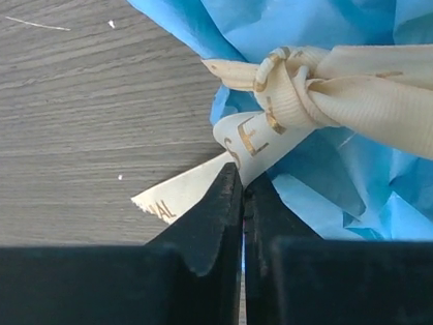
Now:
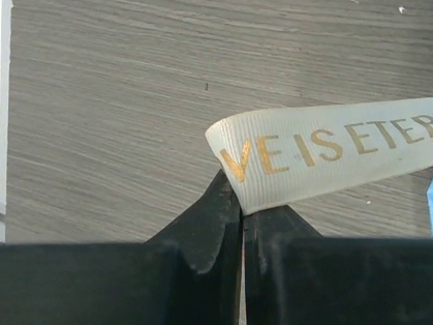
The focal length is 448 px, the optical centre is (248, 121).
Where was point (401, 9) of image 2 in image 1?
[112, 24]
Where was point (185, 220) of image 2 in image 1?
on the gripper
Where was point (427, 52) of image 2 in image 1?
[159, 66]
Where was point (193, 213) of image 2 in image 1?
on the gripper
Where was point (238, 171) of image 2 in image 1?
moved
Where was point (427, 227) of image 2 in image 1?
hidden
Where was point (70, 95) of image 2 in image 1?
out of view
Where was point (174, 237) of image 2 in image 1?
on the gripper
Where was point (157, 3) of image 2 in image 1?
out of view
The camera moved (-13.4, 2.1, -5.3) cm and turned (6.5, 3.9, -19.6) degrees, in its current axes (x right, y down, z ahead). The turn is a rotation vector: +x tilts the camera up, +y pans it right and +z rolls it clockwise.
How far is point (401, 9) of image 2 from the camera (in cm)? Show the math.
Match in image 1: (112, 24)
Lens distortion: small
Corrected for the turn = (112, 24) rotated by (-6.5, -3.9, 19.6) degrees = (114, 29)
Shift in x = 114 - 401 = -287 px
Pixels from centre = 114 - 248 = -134 px
Depth = (focal length × move right - pixels from centre × move ahead) / shift = (448 × (-13.4) - (-134) × (-5.3)) / (-287) = (-6003.2 - 710.2) / (-287) = -6713.4 / (-287) = 23.4 cm
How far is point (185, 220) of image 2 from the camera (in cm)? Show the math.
Match in image 1: it moves with the camera, so can't triangulate
Estimated depth ≈ 9.4 cm
